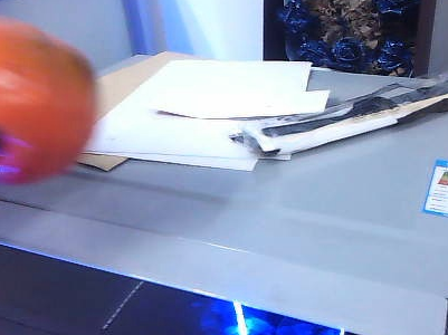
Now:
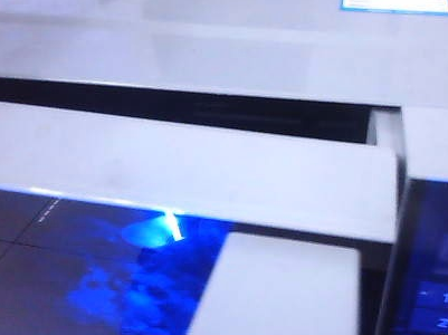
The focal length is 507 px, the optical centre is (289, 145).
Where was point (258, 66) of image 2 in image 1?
[355, 253]
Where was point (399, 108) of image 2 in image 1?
out of view
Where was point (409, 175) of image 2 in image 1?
out of view
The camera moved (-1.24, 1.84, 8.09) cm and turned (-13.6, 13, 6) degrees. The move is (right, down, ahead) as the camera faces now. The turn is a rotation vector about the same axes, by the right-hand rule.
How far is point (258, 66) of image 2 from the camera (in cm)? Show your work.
Match in image 1: (355, 253)
Lens distortion: small
Corrected for the turn = (355, 253) rotated by (13.6, -13, -6) degrees = (243, 129)
Disparity in y = 129 − 66 = 63 px
Pixels from centre = 129 − 145 = -16 px
Depth = (focal length × move down − pixels from centre × move ahead) / disparity = (507 × 1.84 − (-16) × 8.09) / 63 = (932.88 − (-129.44)) / 63 = 1062.32 / 63 = 16.9 cm
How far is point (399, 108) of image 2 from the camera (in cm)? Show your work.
Match in image 1: out of view, so can't triangulate
Depth ≈ 15.4 cm
